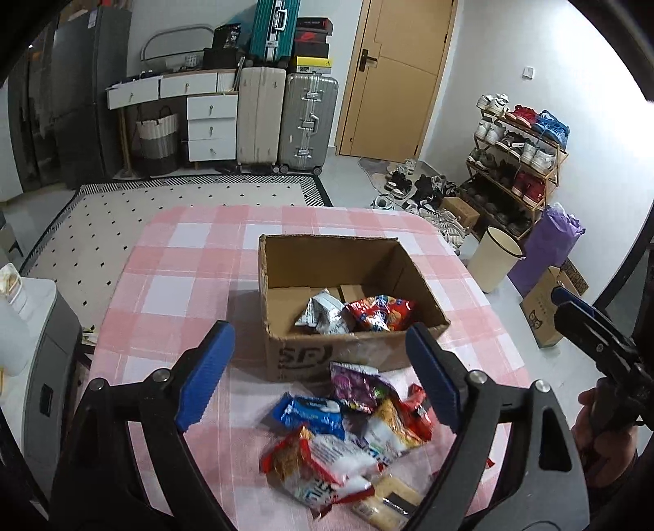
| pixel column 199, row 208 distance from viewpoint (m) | 0.593 |
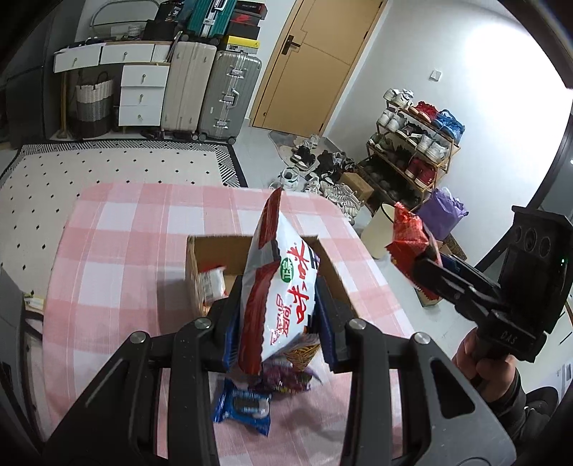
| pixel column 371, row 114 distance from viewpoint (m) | 2.510 |
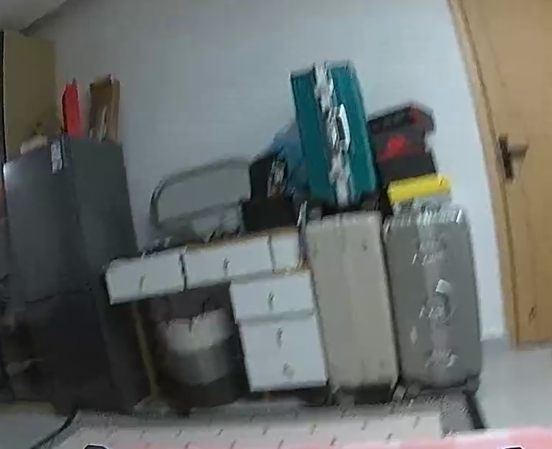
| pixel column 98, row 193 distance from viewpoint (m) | 2.481 |
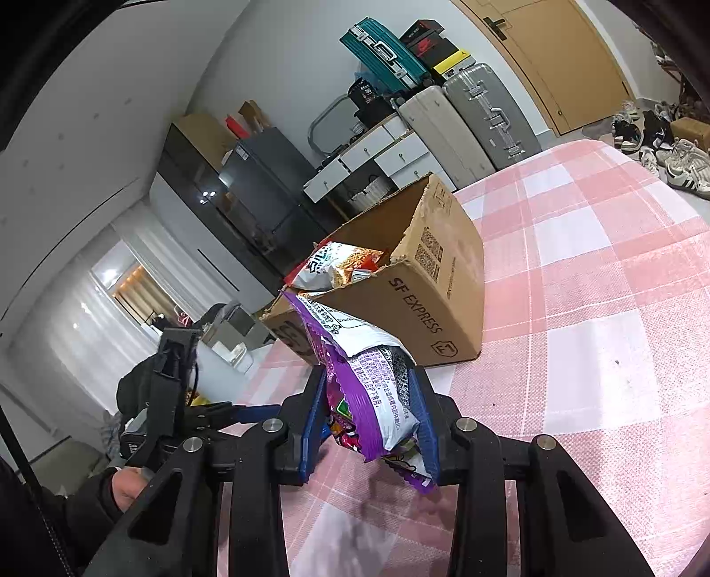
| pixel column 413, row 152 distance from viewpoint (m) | 1.678 |
